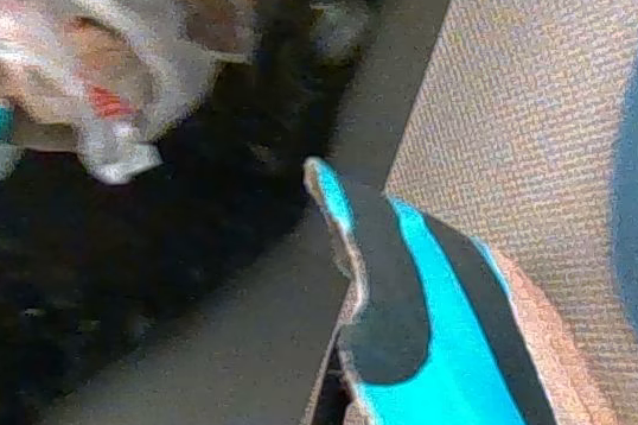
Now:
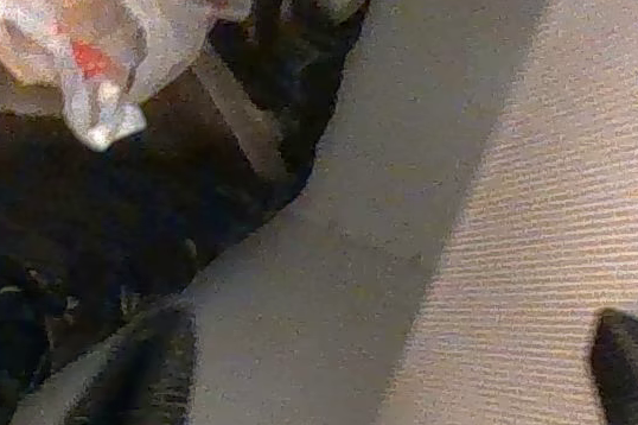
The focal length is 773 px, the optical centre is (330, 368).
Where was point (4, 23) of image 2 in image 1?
[27, 69]
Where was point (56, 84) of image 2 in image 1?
[74, 125]
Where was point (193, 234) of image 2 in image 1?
[199, 262]
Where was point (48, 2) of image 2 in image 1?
[67, 50]
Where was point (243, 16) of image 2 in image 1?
[246, 60]
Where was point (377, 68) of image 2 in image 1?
[370, 106]
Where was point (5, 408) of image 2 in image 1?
[27, 420]
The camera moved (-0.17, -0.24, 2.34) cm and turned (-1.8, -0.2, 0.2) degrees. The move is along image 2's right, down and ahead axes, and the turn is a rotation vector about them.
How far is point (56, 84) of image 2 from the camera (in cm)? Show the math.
Same point in image 1: (74, 125)
Lens distortion: small
Without the rotation = (74, 125) rotated by (1.8, 0.2, -0.2) degrees = (73, 99)
Parallax in x = 73 - 56 = 17 px
Pixels from centre = 73 - 330 = -257 px
Depth = (focal length * move right - pixels from centre * move ahead) / parallax = (773 * (-0.17) - (-257) * 2.34) / 17 = (-131.41 - (-601.38)) / 17 = 469.97 / 17 = 27.6 cm
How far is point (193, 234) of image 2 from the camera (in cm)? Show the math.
Same point in image 1: (199, 262)
Lens distortion: small
Without the rotation = (199, 262) rotated by (1.8, 0.2, -0.2) degrees = (201, 238)
Parallax in x = 201 - 193 = 8 px, too small to triangulate
Depth ≈ 32.6 cm
